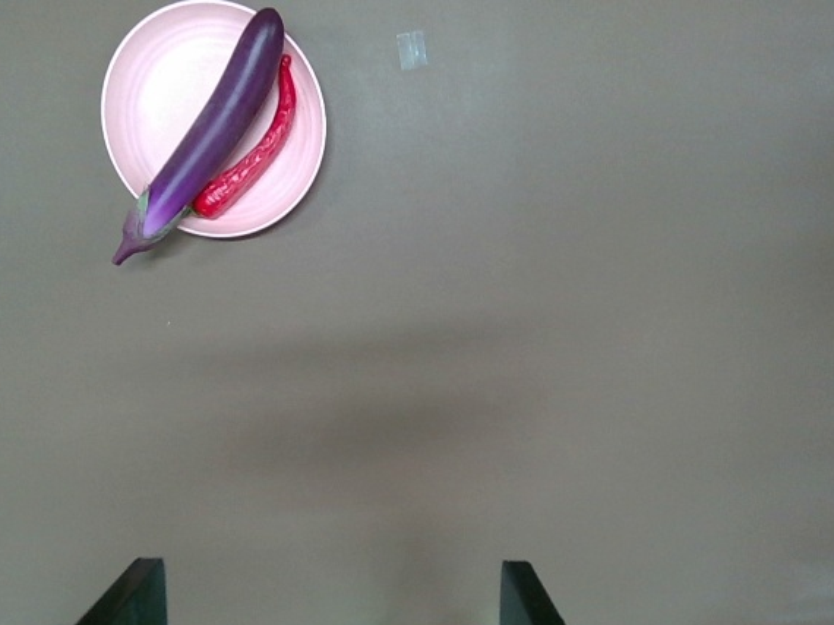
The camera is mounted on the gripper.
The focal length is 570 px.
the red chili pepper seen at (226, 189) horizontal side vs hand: left
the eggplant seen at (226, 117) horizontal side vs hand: left
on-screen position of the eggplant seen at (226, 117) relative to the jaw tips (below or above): above
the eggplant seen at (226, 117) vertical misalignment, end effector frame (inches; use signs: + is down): -9.2
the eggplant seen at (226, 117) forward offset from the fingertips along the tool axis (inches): 13.0
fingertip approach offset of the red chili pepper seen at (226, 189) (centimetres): 36.8
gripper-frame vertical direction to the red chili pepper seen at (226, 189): up
